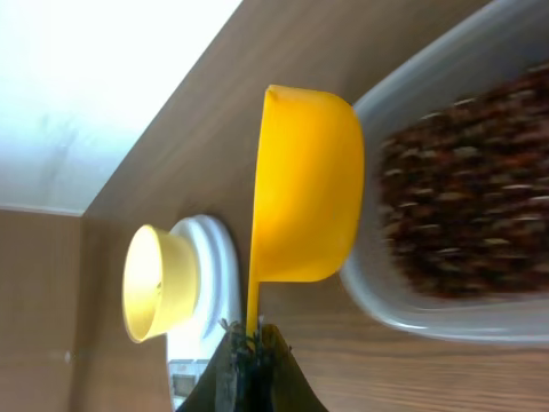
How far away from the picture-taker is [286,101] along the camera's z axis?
0.105m

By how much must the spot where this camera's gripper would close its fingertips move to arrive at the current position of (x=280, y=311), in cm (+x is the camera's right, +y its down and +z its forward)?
(1.0, 6.0, 23.9)

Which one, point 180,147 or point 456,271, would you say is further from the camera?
point 180,147

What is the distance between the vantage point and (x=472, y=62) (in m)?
0.160

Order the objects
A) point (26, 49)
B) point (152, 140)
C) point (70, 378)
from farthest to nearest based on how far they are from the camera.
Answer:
point (70, 378)
point (152, 140)
point (26, 49)

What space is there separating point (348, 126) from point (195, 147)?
0.449 m

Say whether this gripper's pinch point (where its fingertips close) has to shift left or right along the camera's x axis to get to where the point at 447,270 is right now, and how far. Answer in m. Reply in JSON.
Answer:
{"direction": "right", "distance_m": 0.082}

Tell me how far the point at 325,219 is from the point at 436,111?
0.119m

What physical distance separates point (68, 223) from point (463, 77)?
1.191 metres

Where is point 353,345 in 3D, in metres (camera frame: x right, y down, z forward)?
(0.056, 0.099, 0.265)

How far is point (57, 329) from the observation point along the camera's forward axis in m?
1.001

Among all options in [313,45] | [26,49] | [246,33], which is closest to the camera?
[313,45]

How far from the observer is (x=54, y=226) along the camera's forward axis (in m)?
1.086

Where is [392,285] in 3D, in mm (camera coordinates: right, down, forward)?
(56, 38, 179)

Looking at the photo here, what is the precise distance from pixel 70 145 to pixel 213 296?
0.589 meters

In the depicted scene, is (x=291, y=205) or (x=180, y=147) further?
(x=180, y=147)

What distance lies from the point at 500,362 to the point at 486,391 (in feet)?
0.058

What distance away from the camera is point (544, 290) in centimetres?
15.0

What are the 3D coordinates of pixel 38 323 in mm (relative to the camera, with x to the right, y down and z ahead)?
(-644, 320, 978)

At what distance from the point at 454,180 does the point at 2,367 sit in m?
1.142

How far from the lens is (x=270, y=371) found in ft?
0.228

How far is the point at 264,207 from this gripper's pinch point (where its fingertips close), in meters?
0.034

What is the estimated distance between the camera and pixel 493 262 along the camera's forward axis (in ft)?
0.527

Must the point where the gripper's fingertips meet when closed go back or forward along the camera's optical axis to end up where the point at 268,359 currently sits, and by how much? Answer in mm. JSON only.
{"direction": "back", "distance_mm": 22}

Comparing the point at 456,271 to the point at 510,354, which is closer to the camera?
the point at 456,271

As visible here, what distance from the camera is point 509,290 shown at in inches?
6.17

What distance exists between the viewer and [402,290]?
17.8 cm
